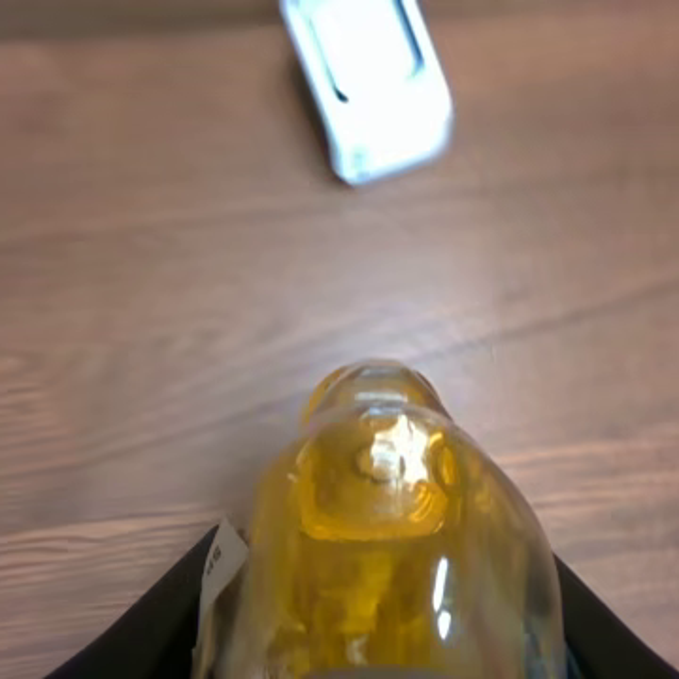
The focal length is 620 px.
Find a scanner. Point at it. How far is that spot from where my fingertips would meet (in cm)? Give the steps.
Where the fingertips would meet: pixel (365, 557), depth ≈ 9.5 cm
Scanner: pixel (370, 85), depth ≈ 42.4 cm
Forward = object depth − fingertip depth = 42.4 − 9.5 = 32.9 cm
Right of the fingertips ≈ 0.0 cm
Down from the fingertips ≈ -21.0 cm
Total distance = √(forward² + right² + down²) = √(32.9² + 0.0² + (-21.0)²) = 39.0 cm
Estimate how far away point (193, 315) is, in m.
0.453
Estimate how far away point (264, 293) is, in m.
0.462
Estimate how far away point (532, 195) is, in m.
0.499
